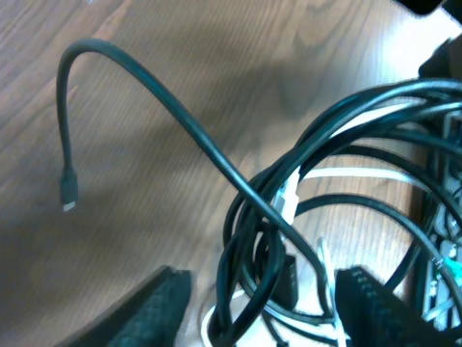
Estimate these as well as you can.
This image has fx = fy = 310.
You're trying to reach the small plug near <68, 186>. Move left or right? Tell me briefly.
Going by the photo, left.
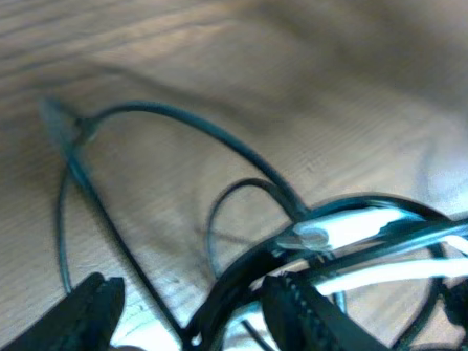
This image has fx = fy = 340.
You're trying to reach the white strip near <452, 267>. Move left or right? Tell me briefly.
Going by the photo, right.
